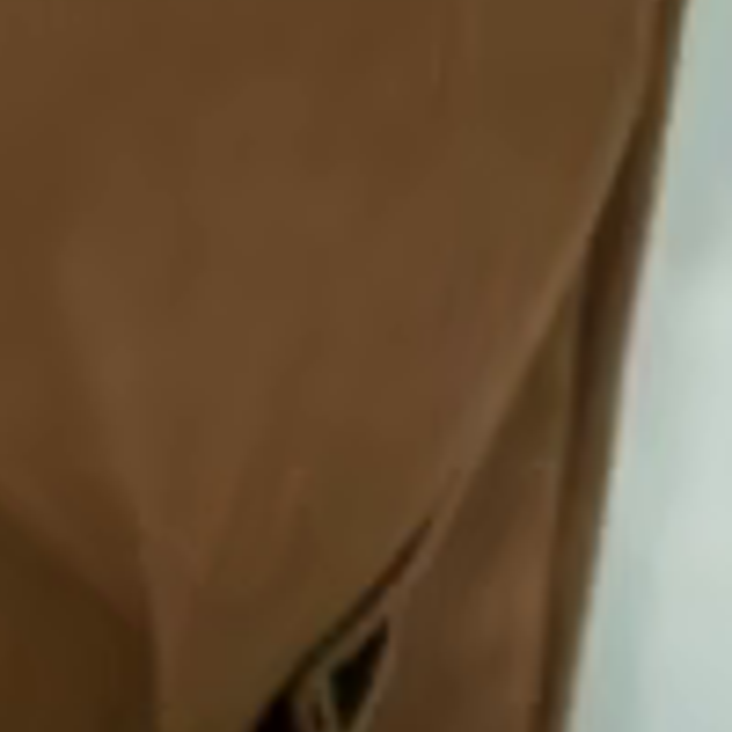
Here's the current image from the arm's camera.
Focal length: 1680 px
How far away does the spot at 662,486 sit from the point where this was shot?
Close to 0.212 meters.
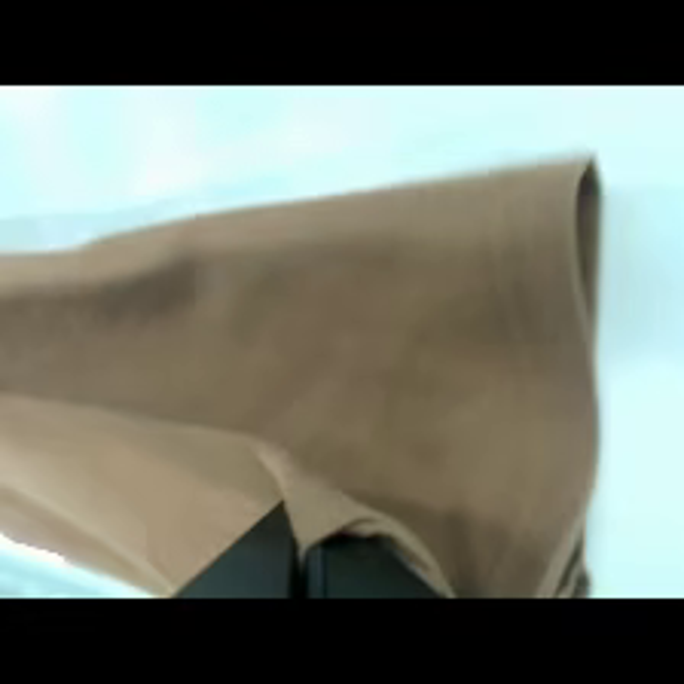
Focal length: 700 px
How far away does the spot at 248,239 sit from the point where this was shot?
Close to 0.225 meters.
